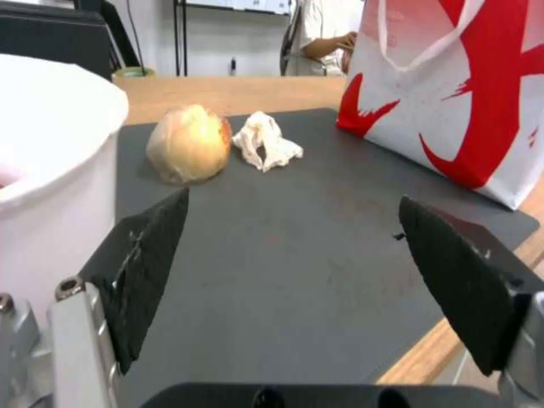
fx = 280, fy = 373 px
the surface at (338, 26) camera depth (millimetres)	2078
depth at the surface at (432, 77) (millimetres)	358
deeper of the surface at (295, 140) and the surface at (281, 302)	surface at (295, 140)
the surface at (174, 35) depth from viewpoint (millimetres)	2644
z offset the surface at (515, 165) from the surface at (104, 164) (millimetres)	183
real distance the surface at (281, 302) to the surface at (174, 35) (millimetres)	2913
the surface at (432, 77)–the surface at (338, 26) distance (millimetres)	1959
